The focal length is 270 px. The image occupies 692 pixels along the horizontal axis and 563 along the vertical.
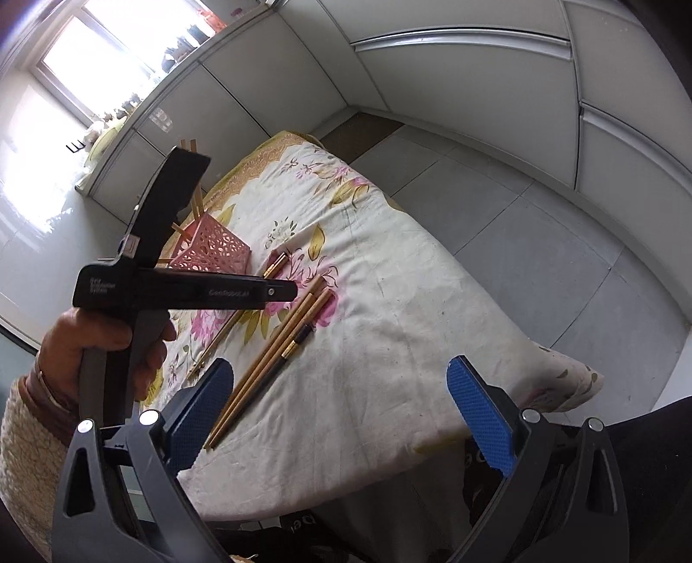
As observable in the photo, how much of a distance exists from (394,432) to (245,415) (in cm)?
16.7

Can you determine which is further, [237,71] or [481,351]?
[237,71]

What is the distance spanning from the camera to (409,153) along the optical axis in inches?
32.42

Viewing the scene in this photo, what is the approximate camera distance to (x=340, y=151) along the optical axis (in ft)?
3.472

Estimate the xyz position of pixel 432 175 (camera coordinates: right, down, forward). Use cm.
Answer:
(27.5, -33.3, 71.9)

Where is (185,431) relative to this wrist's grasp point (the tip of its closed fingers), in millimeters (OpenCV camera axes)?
(-50, 9, -64)

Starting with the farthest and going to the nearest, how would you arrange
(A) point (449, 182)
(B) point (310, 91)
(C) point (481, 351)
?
(B) point (310, 91) → (A) point (449, 182) → (C) point (481, 351)

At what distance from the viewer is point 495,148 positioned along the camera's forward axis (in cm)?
53.5

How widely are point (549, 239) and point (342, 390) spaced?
21.68 inches

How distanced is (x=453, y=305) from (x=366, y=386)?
0.094 meters

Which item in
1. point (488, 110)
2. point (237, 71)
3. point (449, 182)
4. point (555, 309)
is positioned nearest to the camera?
point (555, 309)

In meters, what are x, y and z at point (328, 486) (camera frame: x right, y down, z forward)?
(-0.010, 0.164, 0.175)

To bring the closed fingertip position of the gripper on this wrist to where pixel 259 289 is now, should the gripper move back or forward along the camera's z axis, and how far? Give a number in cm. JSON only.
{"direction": "forward", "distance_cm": 3.8}

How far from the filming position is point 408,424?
17.1 centimetres

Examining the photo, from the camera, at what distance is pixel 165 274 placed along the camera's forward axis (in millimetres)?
126

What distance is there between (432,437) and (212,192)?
768 mm

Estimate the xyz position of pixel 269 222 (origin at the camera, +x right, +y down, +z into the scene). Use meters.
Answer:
(-0.118, -0.105, 0.419)

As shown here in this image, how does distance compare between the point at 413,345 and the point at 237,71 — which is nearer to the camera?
the point at 413,345

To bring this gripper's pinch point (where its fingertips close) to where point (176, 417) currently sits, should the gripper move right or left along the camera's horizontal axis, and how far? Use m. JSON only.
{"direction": "left", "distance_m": 0.053}

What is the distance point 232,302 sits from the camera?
15.5 centimetres

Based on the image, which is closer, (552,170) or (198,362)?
(198,362)

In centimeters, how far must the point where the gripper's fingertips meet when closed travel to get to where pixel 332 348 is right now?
11.2

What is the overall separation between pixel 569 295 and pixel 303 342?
506 mm

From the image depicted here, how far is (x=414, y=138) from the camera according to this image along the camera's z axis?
85.5 cm

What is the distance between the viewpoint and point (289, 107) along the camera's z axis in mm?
1020

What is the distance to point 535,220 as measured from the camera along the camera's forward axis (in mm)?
486

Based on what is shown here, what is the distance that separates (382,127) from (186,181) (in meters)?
1.105
